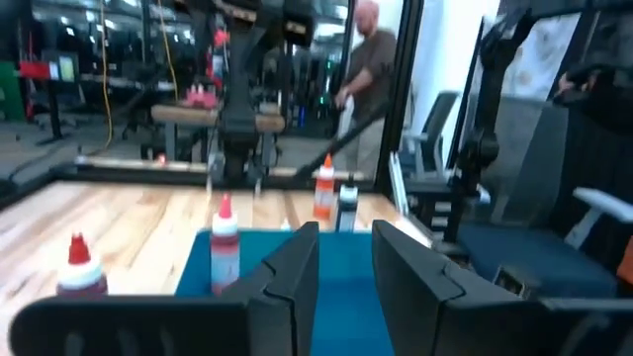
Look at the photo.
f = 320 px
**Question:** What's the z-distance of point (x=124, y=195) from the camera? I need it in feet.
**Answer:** Around 2.1 feet.

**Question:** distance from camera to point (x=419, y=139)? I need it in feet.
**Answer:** 9.4 feet, roughly.

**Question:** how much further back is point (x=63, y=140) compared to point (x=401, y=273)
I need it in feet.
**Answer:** It's 12.2 feet farther away.

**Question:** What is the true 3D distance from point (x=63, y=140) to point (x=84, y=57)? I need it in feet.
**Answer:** Straight line: 3.9 feet.

